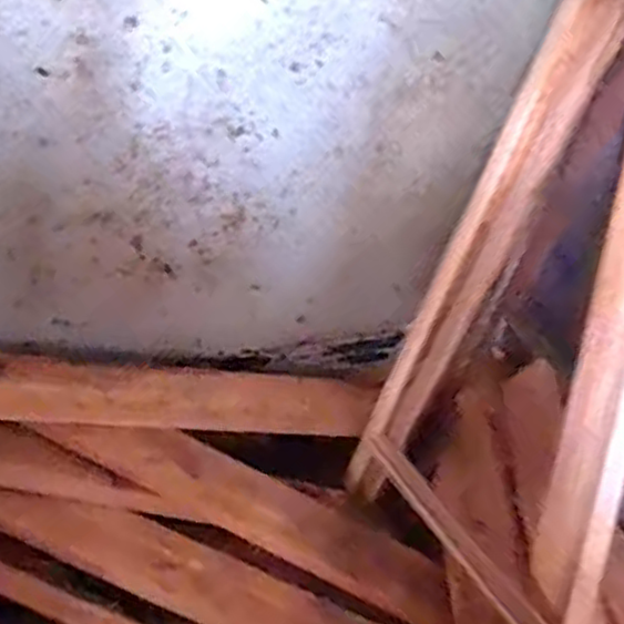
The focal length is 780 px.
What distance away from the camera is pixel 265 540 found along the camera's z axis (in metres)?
0.618

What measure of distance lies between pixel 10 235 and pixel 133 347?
0.484 feet

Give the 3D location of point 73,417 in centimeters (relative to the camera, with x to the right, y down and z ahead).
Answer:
(-18.8, 8.3, 60.3)

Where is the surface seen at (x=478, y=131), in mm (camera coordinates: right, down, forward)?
(133, -145, 631)

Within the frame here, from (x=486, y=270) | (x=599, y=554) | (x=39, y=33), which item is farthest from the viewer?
(x=486, y=270)

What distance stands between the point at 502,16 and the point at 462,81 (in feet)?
0.174

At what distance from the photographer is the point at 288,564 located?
61.4 centimetres

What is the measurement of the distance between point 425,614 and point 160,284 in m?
0.331

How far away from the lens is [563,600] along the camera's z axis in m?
0.564

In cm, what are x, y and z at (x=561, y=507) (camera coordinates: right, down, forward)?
(17.6, 13.8, 56.7)

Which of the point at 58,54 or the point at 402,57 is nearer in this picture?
the point at 58,54

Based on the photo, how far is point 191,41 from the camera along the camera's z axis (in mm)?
509

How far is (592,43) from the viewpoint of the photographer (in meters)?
0.559

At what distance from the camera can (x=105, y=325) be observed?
0.641m

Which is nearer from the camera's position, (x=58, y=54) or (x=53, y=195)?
(x=58, y=54)

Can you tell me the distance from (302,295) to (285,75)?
8.02 inches

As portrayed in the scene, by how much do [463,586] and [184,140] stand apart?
39.7 cm

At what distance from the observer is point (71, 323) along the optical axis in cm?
62.8

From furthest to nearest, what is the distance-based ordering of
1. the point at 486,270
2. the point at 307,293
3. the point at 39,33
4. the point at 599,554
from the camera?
the point at 307,293 → the point at 486,270 → the point at 599,554 → the point at 39,33

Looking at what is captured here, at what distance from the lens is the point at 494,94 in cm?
61.4

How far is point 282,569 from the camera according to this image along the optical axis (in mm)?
613

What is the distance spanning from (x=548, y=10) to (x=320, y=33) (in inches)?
6.95
